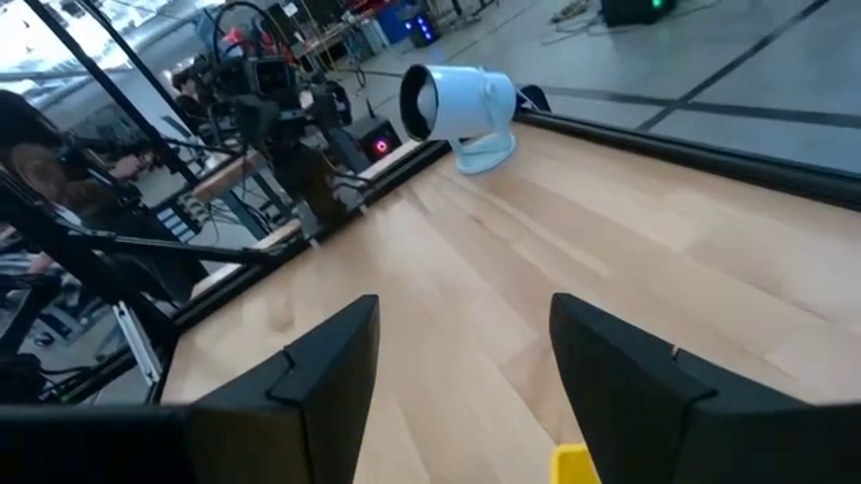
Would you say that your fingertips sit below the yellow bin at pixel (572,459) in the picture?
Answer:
no
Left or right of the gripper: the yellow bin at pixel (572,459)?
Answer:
right
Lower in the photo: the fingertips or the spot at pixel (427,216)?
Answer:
the fingertips
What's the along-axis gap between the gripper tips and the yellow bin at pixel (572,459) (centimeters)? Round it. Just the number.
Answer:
9
